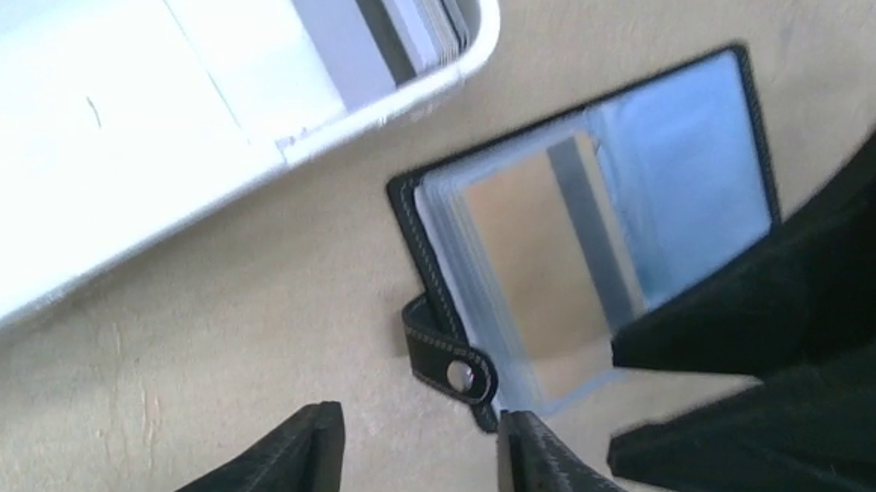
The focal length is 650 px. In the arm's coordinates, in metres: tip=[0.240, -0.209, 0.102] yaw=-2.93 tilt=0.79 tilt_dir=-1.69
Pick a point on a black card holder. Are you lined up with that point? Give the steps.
Black card holder: pixel (450, 364)
Where the gripper would land if lowered straight down: (351, 356)
Offset right in the picture ~ 0.026 m
Offset up in the picture ~ 0.003 m
Picture right, in the arm's axes = (cos(yaw), sin(yaw)) = (cos(-2.93), sin(-2.93)) = (-0.978, -0.210)
Picture up, in the arm's axes = (-sin(yaw), cos(yaw)) = (0.210, -0.978)
Move = offset right * picture right + offset up * picture up = 0.026 * (-0.978, -0.210) + 0.003 * (0.210, -0.978) = (-0.025, -0.008) m
New position = tip + move = (0.240, -0.209) + (-0.025, -0.008) = (0.215, -0.217) m
Distance to move = sqrt((-0.025)**2 + (-0.008)**2) = 0.026 m
Lined up (within 0.02 m)? 0.026 >= 0.02, so no
